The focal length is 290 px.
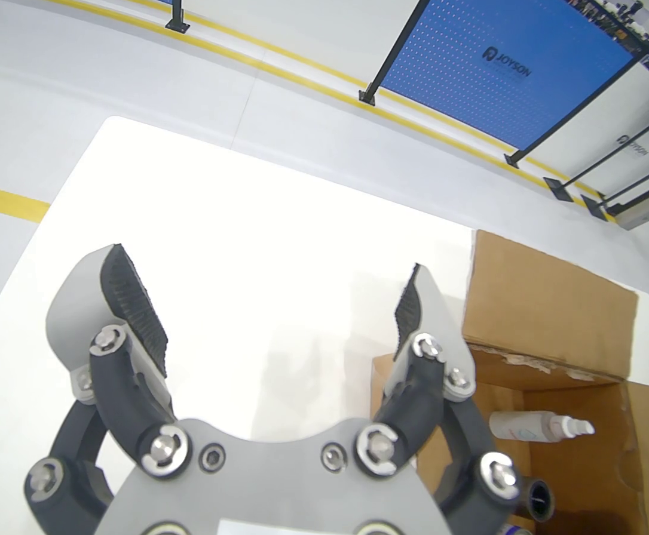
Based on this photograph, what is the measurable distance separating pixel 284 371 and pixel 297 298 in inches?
4.18

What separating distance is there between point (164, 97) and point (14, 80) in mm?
768

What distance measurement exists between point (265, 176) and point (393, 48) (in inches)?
81.31

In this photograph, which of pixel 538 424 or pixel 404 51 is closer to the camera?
pixel 538 424

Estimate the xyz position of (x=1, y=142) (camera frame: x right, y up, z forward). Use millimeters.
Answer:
(-1464, 571, 1010)

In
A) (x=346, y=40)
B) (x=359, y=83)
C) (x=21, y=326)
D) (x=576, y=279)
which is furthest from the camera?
(x=359, y=83)

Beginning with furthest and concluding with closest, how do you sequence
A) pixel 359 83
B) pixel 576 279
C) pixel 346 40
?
pixel 359 83 > pixel 346 40 > pixel 576 279

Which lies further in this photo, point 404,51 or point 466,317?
point 404,51

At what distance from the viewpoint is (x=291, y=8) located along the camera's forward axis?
173.6 centimetres

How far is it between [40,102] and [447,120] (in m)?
2.773

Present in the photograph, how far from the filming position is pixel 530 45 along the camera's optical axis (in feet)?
6.125

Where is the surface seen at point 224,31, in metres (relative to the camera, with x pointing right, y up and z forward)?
(-0.704, 1.701, 1.859)

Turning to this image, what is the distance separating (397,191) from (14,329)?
1.921 metres

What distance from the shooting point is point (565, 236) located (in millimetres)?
2528

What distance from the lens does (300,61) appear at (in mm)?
2045

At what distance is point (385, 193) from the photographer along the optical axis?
185.3 centimetres

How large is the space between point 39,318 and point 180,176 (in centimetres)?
27.4

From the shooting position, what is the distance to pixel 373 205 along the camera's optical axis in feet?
1.876

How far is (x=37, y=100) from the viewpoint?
1150 mm

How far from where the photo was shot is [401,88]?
86.43 inches

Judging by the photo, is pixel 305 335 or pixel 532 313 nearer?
pixel 532 313

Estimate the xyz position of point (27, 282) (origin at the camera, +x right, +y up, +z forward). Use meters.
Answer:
(-0.361, -0.020, 0.290)

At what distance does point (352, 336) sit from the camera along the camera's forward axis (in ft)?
1.463
